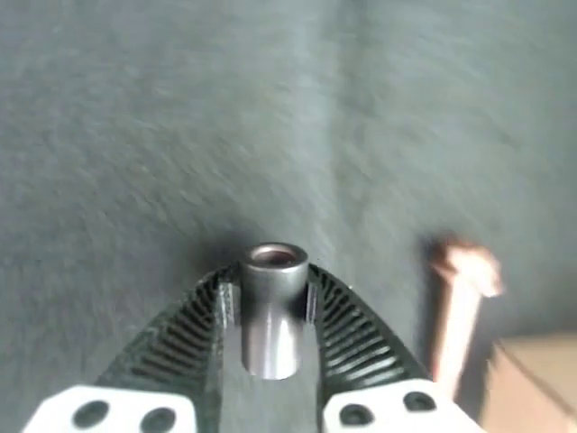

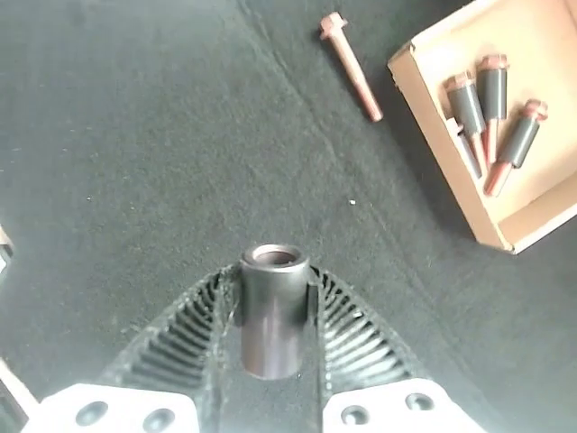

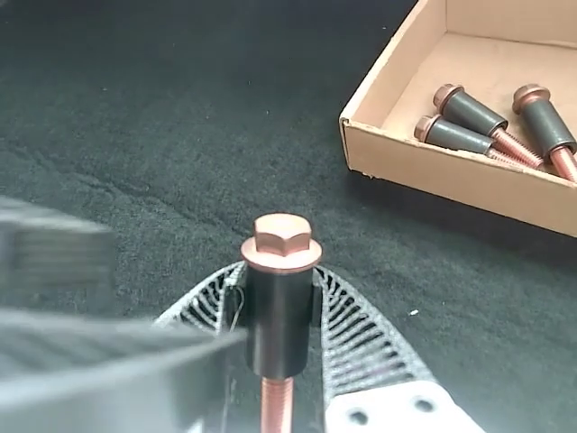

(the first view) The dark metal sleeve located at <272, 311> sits 0.121 m from the camera.
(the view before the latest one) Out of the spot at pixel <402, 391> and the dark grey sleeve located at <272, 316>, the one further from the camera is the dark grey sleeve located at <272, 316>.
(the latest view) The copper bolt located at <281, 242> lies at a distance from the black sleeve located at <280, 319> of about 0.023 m.
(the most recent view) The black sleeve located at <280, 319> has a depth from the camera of 0.118 m.
